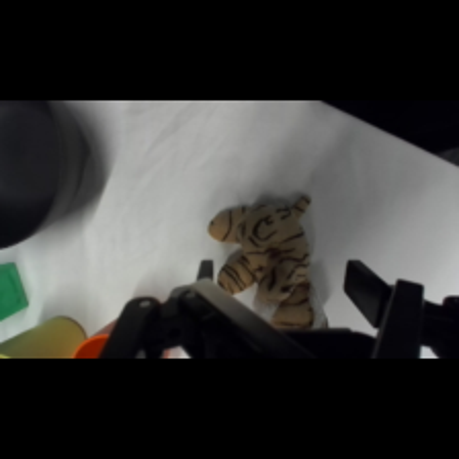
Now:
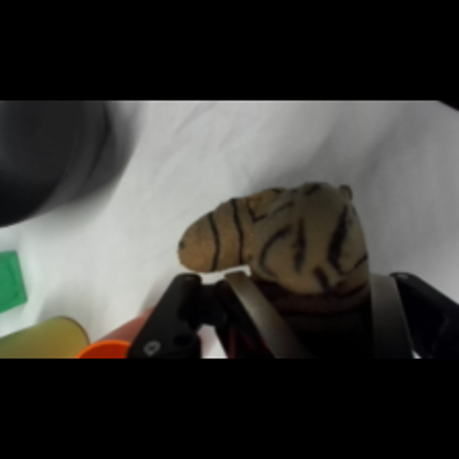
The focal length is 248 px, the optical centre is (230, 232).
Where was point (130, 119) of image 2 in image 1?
[105, 143]
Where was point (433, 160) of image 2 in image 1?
[361, 169]
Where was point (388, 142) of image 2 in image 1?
[325, 155]
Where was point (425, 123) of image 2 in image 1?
[353, 139]
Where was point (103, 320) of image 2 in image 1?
[97, 316]
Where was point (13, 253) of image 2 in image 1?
[12, 264]
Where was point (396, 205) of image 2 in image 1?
[334, 207]
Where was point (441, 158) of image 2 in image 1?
[368, 167]
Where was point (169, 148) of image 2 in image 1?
[142, 167]
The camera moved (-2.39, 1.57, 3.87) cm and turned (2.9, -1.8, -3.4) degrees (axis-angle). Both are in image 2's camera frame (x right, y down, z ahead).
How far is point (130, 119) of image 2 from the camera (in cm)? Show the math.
Match in image 1: (105, 143)
Lens distortion: small
Without the rotation = (105, 143) rotated by (-2.9, 1.8, 3.4) degrees = (122, 151)
Shift in y = 151 − 119 = 32 px
Pixels from centre = 151 − 232 = -81 px
Depth = (focal length × move down − pixels from centre × move ahead) ÷ shift = (248 × 1.57 − (-81) × 3.87) ÷ 32 = (389.36 − (-313.47)) ÷ 32 = 702.83 ÷ 32 = 22.0 cm
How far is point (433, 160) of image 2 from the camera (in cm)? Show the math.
Match in image 1: (361, 169)
Lens distortion: small
Without the rotation = (361, 169) rotated by (-2.9, 1.8, 3.4) degrees = (373, 189)
Shift in x = 373 − 433 = -60 px
Pixels from centre = 373 − 230 = 143 px
Depth = (focal length × move right − pixels from centre × move ahead) ÷ shift = (248 × (-2.39) − 143 × 3.87) ÷ (-60) = (-592.72 − 553.41) ÷ (-60) = -1146.13 ÷ (-60) = 19.1 cm
